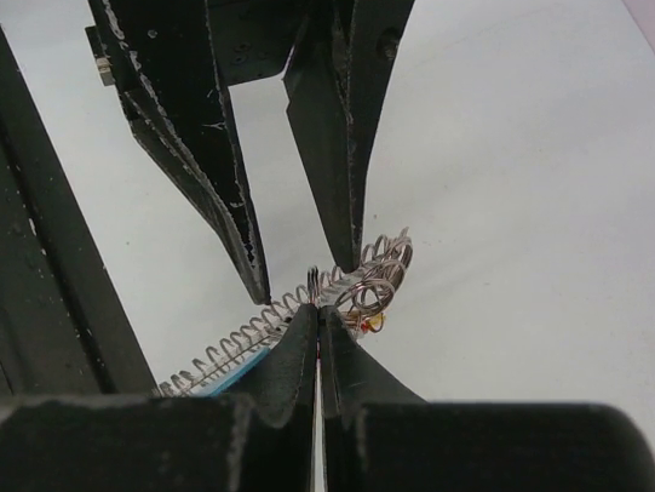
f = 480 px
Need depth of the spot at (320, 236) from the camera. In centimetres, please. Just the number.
45.2

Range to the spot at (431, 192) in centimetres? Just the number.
49.1

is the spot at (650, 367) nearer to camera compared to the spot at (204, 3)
nope

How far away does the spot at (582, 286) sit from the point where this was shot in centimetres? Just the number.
50.0

